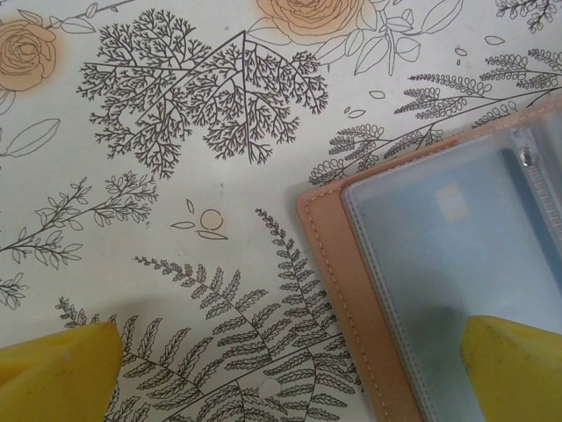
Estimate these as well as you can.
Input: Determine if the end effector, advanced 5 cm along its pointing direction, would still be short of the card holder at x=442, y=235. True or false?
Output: False
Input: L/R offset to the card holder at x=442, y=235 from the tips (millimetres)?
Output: right 48
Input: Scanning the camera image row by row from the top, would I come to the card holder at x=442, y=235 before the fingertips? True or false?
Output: True
